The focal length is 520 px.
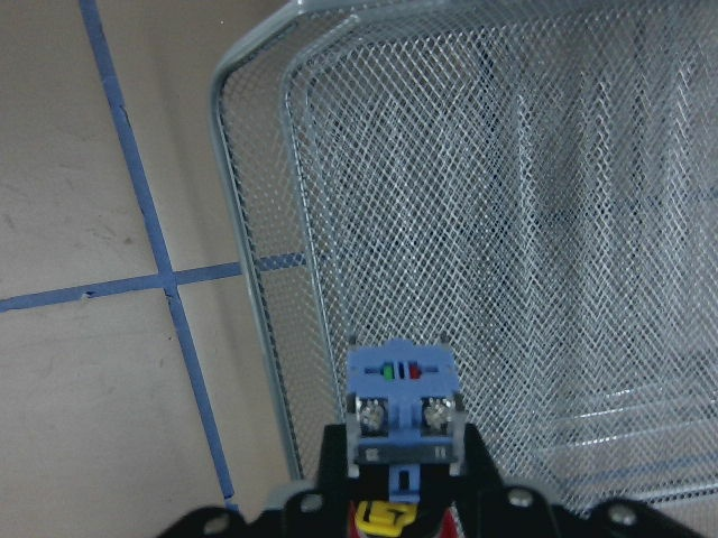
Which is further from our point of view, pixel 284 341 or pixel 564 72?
pixel 284 341

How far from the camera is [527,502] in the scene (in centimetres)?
11.1

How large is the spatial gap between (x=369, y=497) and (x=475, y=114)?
0.255 m

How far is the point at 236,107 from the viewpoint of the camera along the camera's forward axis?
0.334 m

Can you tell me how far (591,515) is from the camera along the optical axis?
0.350ft

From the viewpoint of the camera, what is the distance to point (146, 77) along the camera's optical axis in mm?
325

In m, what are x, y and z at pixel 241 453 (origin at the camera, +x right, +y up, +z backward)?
(-0.097, -0.150, -0.423)

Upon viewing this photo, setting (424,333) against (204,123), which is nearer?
(204,123)

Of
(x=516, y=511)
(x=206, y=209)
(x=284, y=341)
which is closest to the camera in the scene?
(x=516, y=511)

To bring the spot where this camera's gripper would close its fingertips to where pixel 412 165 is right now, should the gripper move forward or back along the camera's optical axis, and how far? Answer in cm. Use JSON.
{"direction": "forward", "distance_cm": 17.4}

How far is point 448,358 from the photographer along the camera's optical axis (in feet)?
0.487

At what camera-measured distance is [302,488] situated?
0.392 ft

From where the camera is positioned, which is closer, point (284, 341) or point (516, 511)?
point (516, 511)

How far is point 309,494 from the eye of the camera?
115 millimetres

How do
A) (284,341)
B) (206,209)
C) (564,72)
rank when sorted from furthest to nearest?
(284,341)
(206,209)
(564,72)

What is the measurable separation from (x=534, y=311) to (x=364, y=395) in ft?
0.865

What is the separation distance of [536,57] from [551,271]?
141 mm

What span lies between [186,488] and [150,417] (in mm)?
73

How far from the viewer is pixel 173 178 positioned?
347 millimetres

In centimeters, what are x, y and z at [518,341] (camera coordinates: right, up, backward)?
(11.4, -5.2, -37.8)

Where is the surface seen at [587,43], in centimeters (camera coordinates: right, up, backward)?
(13.9, 13.9, -32.1)

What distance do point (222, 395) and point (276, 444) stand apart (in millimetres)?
61

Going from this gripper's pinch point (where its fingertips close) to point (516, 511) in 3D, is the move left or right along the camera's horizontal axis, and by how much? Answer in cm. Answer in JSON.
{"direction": "right", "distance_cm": 2.0}

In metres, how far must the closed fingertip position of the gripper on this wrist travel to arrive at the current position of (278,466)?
0.299

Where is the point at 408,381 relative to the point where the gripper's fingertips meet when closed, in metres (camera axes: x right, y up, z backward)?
(0.001, 0.027, 0.019)

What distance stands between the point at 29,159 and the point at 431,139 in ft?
0.854

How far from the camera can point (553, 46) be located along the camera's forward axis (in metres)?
0.319
